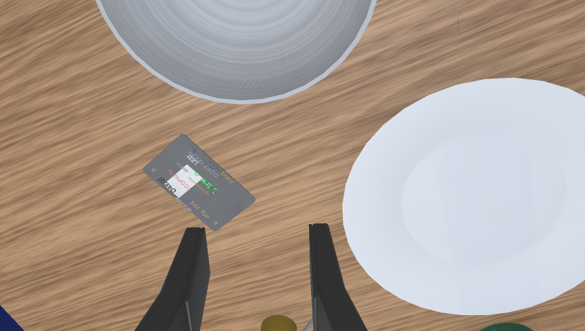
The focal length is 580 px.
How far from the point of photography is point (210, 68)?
40.1 cm

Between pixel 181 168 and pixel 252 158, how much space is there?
6.2cm

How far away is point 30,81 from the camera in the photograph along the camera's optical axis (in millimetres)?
456

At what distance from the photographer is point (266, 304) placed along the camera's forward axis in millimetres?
559

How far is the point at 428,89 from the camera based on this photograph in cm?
43.3

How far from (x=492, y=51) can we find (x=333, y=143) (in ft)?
0.448

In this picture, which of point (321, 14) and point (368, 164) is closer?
point (321, 14)

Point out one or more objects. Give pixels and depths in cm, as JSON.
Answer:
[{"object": "card", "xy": [199, 183], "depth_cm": 49.2}, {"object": "plate", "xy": [474, 198], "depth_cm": 47.4}]

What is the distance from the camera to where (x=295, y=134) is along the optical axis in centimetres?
46.2

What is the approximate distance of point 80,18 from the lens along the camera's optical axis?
426 mm

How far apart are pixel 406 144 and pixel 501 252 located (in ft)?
0.463

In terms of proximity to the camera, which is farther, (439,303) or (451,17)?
(439,303)

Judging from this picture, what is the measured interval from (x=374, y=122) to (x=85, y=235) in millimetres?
286

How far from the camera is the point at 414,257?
506mm

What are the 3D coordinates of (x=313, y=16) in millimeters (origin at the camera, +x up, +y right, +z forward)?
(102, 14, 394)

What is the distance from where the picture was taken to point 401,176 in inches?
18.37

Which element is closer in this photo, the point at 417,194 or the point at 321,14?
the point at 321,14

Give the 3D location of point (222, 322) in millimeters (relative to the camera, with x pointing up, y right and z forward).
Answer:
(-157, -70, 576)
